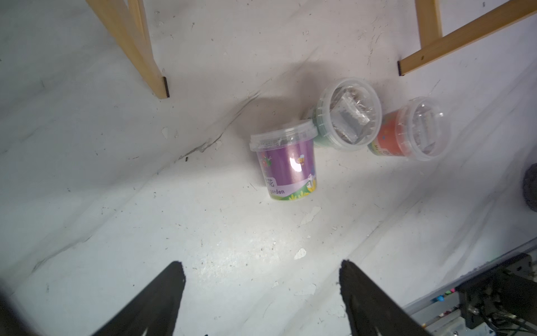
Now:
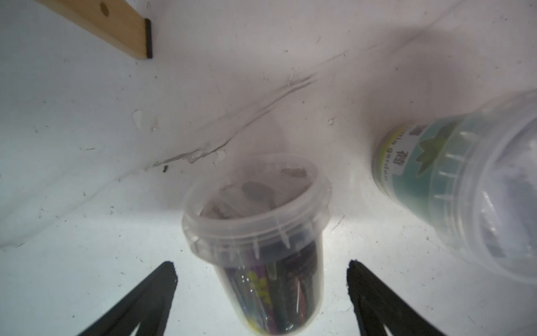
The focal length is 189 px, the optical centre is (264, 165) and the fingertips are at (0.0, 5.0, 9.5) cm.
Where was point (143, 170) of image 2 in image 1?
[173, 163]
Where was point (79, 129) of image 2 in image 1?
[127, 146]
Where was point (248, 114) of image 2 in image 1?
[230, 117]
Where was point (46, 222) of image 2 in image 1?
[106, 216]
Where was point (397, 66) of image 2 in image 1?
[297, 80]
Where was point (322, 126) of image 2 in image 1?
[270, 116]
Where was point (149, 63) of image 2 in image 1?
[168, 100]
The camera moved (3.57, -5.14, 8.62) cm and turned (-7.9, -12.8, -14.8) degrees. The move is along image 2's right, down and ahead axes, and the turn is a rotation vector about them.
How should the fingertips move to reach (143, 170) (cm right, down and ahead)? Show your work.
In image 1: (173, 163)
Lens distortion: small
With the camera's turn undone = (173, 163) rotated by (7.9, 12.8, 14.8) degrees = (226, 121)
Parallax in x = 226 - 143 = 83 px
Pixels from centre = 226 - 264 = -38 px
Depth = (focal length * move right - pixels from centre * move ahead) / parallax = (189 * 3.57 - (-38) * 8.62) / 83 = (674.73 - (-327.56)) / 83 = 1002.29 / 83 = 12.1 cm
Right of the camera = (x - centre x) * depth / focal length = (143 - 264) * 12.1 / 189 = -7.7 cm
Down from the camera = (y - centre y) * depth / focal length = (170 - 165) * 12.1 / 189 = 0.3 cm
From the fingertips = (right, down, depth) - fingertips = (-7.7, 0.3, 12.1) - (0.0, 5.0, 9.5) = (-7.7, -4.7, 2.6) cm
Would closing now pinch that exact spot? no
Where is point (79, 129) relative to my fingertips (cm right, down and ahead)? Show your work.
In image 1: (127, 146)
Lens distortion: small
With the camera's turn undone = (127, 146) rotated by (7.9, 12.8, 14.8) degrees = (191, 97)
Parallax in x = 191 - 79 = 112 px
Pixels from centre = 191 - 264 = -73 px
Depth = (focal length * move right - pixels from centre * move ahead) / parallax = (189 * 3.57 - (-73) * 8.62) / 112 = (674.73 - (-629.26)) / 112 = 1303.99 / 112 = 11.6 cm
Right of the camera = (x - centre x) * depth / focal length = (79 - 264) * 11.6 / 189 = -11.4 cm
Down from the camera = (y - centre y) * depth / focal length = (129 - 165) * 11.6 / 189 = -2.2 cm
From the fingertips = (right, down, depth) - fingertips = (-11.4, -2.2, 11.6) - (0.0, 5.0, 9.5) = (-11.4, -7.2, 2.1) cm
Would closing now pinch that exact spot? no
